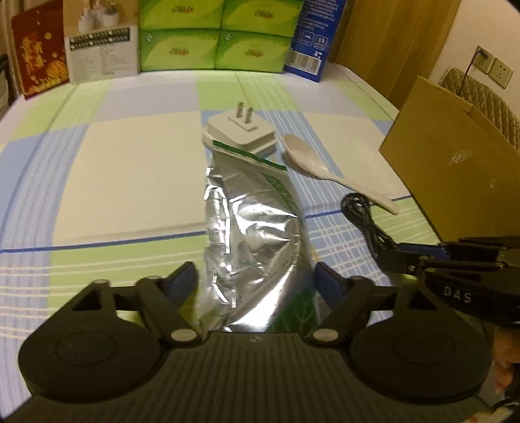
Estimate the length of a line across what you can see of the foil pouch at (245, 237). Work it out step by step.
Actual size ≈ 5.9 cm
Opposite edges: (208, 237), (306, 238)
Size in the image = √((306 - 208)² + (238 - 237)²) = 98 px
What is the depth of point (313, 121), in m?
0.33
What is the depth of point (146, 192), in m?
0.20
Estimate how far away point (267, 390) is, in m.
0.04
